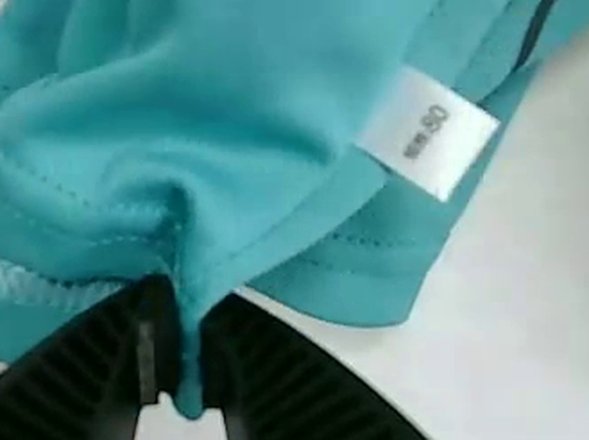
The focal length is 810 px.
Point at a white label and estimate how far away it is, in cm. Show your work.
Location: (450, 135)
Endpoints: (401, 176), (453, 93)
Apparent size = sqrt((453 - 401)^2 + (176 - 93)^2) = 98 px
Real size ≈ 1.6 cm
Depth = focal length * real size / apparent size = 810 * 1.6 / 98 = 13.2 cm
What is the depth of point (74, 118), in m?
0.14
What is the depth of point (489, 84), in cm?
14.0
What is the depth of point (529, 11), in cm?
13.9
